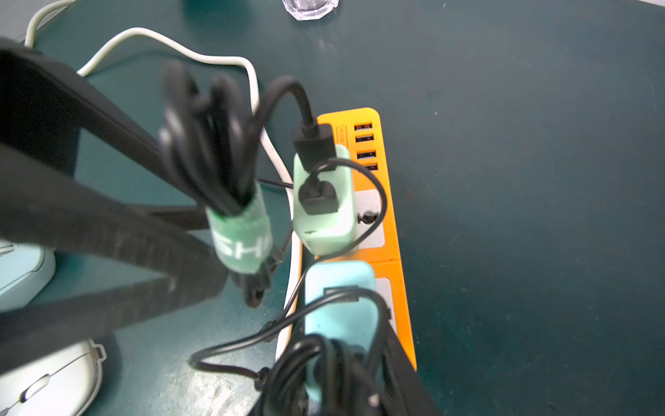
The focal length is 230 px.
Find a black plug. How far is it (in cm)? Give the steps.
Position in the image: (317, 195)
Endpoints: (300, 201), (334, 189)
Span in pixels = √((334 − 300)² + (201 − 189)²) = 36 px
True span ≈ 1.5 cm
Distance from the camera = focal length × true span / span in pixels = 230 × 1.5 / 36 = 9.6 cm
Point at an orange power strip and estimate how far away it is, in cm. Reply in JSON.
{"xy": [356, 124], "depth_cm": 15.6}
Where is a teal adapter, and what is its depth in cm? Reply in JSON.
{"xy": [326, 231], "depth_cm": 10.1}
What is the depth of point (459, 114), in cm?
20.4
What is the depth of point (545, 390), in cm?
13.1
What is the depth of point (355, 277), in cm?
8.9
